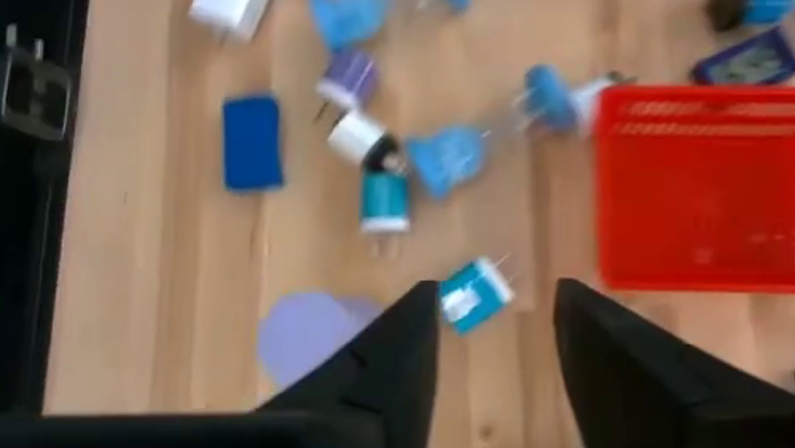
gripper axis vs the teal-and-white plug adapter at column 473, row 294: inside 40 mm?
no

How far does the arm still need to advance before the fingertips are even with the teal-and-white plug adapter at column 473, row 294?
0.168 m or so.

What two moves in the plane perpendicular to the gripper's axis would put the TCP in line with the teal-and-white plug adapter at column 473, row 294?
The gripper should go 0.002 m left and 0.089 m down.

